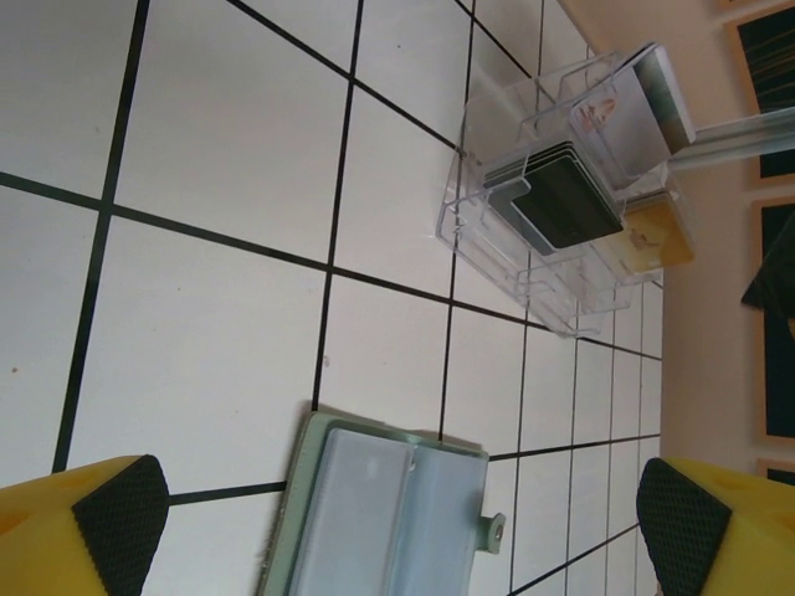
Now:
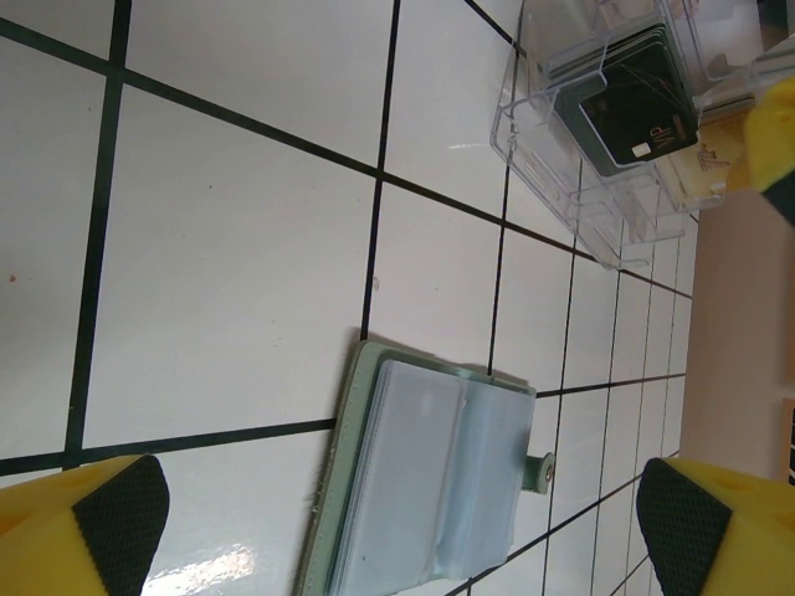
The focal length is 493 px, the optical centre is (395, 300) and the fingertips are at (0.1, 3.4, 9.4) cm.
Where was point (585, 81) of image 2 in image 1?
[511, 185]
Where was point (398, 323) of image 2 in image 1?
[347, 395]
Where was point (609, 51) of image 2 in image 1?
[529, 161]
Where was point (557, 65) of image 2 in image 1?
[489, 170]
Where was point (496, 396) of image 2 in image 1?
[443, 460]
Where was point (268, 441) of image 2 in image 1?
[223, 502]
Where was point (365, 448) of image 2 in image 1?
[313, 509]
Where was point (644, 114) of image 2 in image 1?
[569, 209]
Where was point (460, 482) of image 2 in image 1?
[409, 541]
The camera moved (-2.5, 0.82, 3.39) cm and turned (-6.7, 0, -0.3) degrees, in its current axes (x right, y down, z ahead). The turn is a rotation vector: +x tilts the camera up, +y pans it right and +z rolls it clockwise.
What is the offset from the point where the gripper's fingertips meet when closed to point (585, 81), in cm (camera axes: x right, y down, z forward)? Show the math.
In image 1: (511, 185)
Lens distortion: small
With the camera's turn undone = (511, 185) rotated by (6.7, 0, 0.3) degrees = (516, 123)
Disparity in x = 516 - 585 = -69 px
Pixels from centre = 516 - 395 = 121 px
Depth = (focal length * move right - pixels from centre * move ahead) / disparity = (493 * (-2.5) - 121 * 3.39) / (-69) = (-1232.5 - 410.19) / (-69) = -1642.69 / (-69) = 23.8 cm
Right of the camera ≈ 9.3 cm
Down from the camera ≈ -10.7 cm
From the fingertips = (right, down, depth) - fingertips = (9.3, -10.7, 23.8) - (0.1, 3.4, 9.4) = (9.2, -14.1, 14.4) cm
Between the fingers? no
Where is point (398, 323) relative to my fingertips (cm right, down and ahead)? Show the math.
In image 1: (347, 395)
Lens distortion: small
With the camera's turn undone = (347, 395) rotated by (6.7, 0, 0.3) degrees = (347, 336)
Disparity in x = 347 - 398 = -51 px
Pixels from centre = 347 - 395 = -48 px
Depth = (focal length * move right - pixels from centre * move ahead) / disparity = (493 * (-2.5) - (-48) * 3.39) / (-51) = (-1232.5 - (-162.72)) / (-51) = -1069.78 / (-51) = 21.0 cm
Right of the camera = (x - centre x) * depth / focal length = (398 - 395) * 21.0 / 493 = 0.1 cm
Down from the camera = (y - centre y) * depth / focal length = (323 - 300) * 21.0 / 493 = 1.0 cm
From the fingertips = (right, down, depth) - fingertips = (0.1, 1.0, 21.0) - (0.1, 3.4, 9.4) = (0.0, -2.4, 11.6) cm
Between the fingers? no
